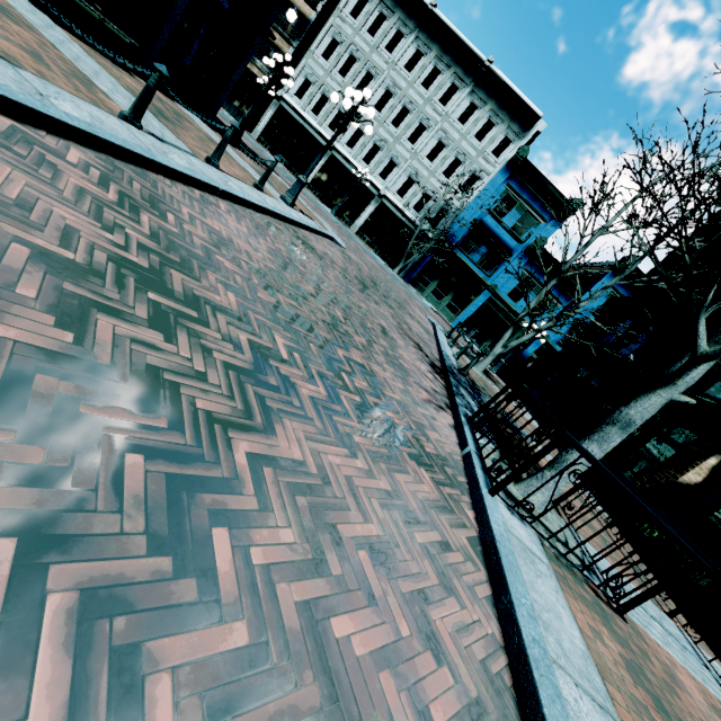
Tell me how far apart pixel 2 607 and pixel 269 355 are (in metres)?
2.20

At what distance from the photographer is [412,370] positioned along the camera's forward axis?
21.5ft

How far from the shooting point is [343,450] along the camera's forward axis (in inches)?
107

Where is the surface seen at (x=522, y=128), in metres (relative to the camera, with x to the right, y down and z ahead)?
(10.77, -15.42, 24.02)

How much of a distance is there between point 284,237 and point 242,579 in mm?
6894

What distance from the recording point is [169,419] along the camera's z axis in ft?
5.80

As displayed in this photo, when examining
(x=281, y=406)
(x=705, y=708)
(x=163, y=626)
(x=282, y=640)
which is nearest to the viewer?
(x=163, y=626)

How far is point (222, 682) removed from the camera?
114 centimetres

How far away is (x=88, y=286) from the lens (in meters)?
2.07

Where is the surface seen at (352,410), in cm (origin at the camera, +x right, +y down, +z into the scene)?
(-8, 47, 336)

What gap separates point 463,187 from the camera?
25500 mm

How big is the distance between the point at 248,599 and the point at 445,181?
2851 cm

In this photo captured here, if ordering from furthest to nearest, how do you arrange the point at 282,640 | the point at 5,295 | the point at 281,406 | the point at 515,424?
the point at 515,424
the point at 281,406
the point at 5,295
the point at 282,640

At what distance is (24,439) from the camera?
49.3 inches

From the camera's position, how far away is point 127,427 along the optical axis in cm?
157

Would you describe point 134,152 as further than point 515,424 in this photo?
No

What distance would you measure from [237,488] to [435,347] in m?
10.1

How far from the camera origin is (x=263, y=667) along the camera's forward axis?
4.10 ft

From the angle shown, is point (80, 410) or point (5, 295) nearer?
point (80, 410)

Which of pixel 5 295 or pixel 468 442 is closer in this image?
pixel 5 295

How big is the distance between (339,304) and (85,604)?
554 centimetres

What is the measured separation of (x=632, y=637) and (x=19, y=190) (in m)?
6.62

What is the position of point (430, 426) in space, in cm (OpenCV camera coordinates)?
(93, 87, 475)
